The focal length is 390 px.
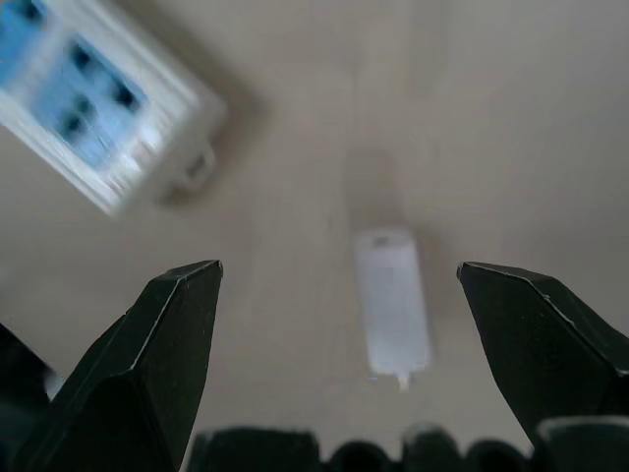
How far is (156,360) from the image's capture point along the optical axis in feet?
0.207

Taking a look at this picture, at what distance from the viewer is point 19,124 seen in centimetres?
13.9

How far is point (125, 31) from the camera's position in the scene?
0.138 meters

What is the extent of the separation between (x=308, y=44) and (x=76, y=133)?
9.7cm

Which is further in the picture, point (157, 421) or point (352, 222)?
point (352, 222)

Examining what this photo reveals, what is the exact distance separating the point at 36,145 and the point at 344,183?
0.393 feet

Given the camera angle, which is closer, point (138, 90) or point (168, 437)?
point (168, 437)

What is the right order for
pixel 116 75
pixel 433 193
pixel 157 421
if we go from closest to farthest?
pixel 157 421 → pixel 116 75 → pixel 433 193

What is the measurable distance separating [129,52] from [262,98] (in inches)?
2.13

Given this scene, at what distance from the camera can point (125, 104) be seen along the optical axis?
135 millimetres

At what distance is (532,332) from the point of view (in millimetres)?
74

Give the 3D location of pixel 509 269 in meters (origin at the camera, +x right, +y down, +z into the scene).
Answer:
(0.045, 0.008, 0.087)

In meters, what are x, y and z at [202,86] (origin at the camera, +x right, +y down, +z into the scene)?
(-0.040, -0.055, 0.144)

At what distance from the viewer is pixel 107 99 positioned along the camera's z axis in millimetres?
135

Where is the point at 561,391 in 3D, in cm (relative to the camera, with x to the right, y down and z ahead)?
(4.3, 2.7, 6.6)

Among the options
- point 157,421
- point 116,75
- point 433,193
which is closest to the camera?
point 157,421

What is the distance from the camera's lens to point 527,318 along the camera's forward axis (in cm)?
7.5

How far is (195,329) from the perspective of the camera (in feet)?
0.268

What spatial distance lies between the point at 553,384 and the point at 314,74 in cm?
14.2

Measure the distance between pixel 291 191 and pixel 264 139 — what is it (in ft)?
0.084

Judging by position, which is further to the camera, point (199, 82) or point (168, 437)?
point (199, 82)

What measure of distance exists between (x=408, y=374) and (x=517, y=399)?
7.1cm

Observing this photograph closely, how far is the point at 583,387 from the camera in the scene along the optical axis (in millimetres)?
62
